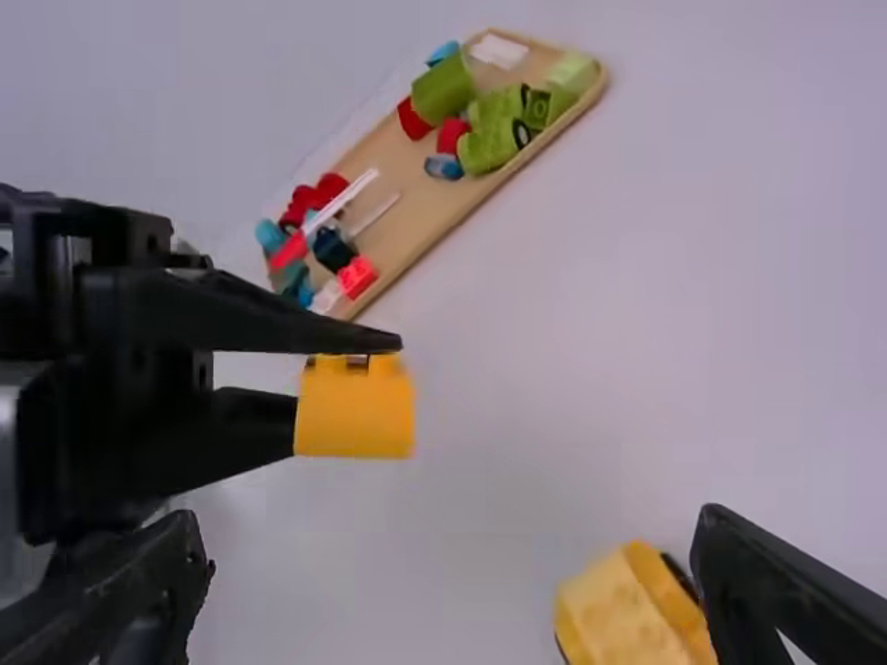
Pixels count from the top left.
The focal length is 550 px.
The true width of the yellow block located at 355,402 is 3 centimetres.
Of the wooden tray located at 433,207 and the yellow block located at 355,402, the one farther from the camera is the wooden tray.
